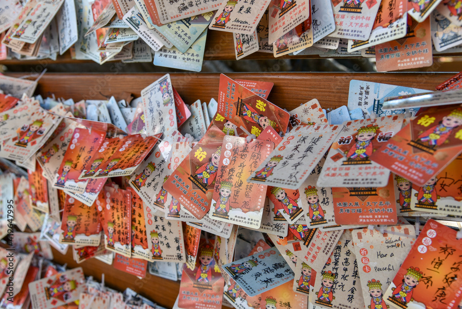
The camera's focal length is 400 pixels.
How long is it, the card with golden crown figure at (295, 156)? At its longest, the card with golden crown figure at (295, 156) measures roughly 0.09 metres.
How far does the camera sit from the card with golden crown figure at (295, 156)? The camera depth at the card with golden crown figure at (295, 156) is 0.35 metres.
